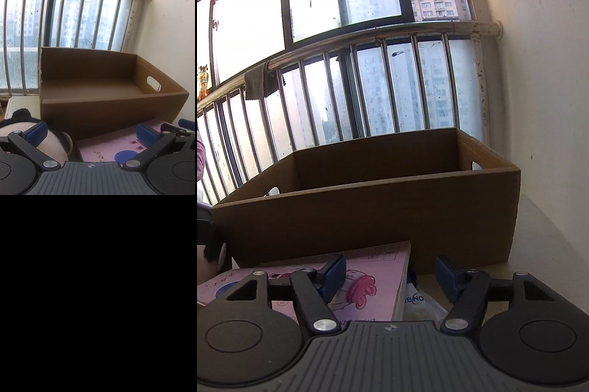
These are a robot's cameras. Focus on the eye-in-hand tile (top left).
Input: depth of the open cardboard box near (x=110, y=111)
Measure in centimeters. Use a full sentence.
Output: From the viewpoint of this photo, the open cardboard box near (x=110, y=111) is 20.7 cm away.
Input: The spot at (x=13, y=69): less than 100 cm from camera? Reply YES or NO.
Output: YES.
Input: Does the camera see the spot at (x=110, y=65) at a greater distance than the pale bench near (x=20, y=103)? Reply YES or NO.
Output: YES.
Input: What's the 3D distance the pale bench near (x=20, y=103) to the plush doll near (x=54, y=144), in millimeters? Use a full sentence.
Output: Taking depth into account, the pale bench near (x=20, y=103) and the plush doll near (x=54, y=144) are 194 mm apart.
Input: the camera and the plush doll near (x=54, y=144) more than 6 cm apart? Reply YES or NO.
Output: YES.
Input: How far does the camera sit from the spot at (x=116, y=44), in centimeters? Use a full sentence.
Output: From the lens, the spot at (x=116, y=44) is about 91.2 cm away.
